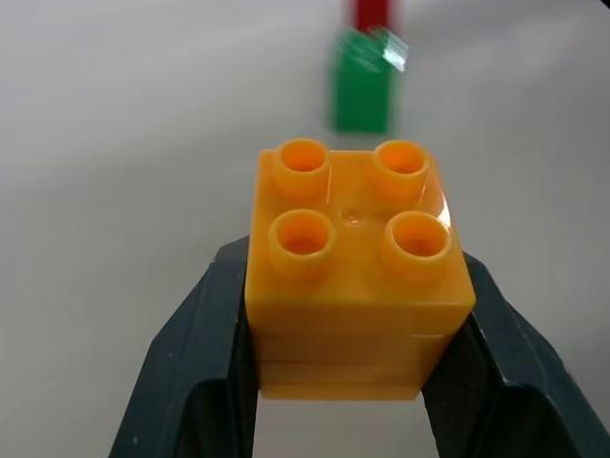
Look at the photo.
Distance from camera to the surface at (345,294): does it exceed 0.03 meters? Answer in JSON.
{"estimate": true}
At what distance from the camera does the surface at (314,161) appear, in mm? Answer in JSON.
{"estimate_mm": 80}
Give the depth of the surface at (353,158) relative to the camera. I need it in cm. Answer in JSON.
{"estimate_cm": 8.4}
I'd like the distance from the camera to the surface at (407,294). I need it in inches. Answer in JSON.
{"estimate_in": 2.5}
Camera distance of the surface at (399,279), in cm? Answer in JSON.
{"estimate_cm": 6.5}
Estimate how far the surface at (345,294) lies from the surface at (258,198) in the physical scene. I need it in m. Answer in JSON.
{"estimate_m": 0.024}
